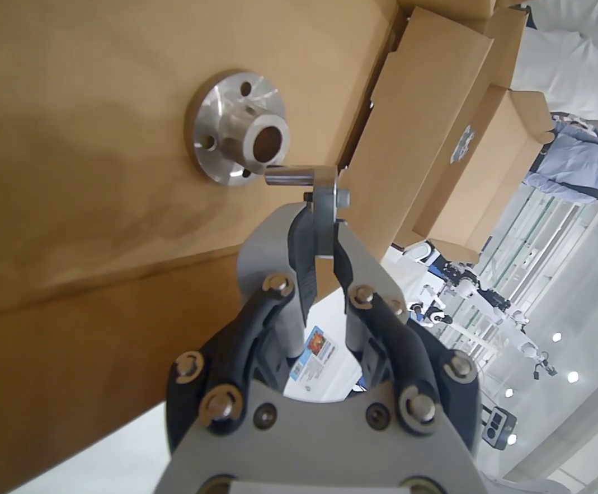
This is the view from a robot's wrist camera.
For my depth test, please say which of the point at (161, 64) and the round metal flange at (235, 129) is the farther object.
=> the round metal flange at (235, 129)
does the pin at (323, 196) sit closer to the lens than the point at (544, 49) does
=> yep
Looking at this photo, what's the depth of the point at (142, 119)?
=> 10.0 centimetres
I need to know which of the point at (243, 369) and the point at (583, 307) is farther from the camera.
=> the point at (583, 307)
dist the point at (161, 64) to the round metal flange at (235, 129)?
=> 3.5 centimetres
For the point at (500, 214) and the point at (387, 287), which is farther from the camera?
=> the point at (500, 214)
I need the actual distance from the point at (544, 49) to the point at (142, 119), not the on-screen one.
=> 103.6 centimetres
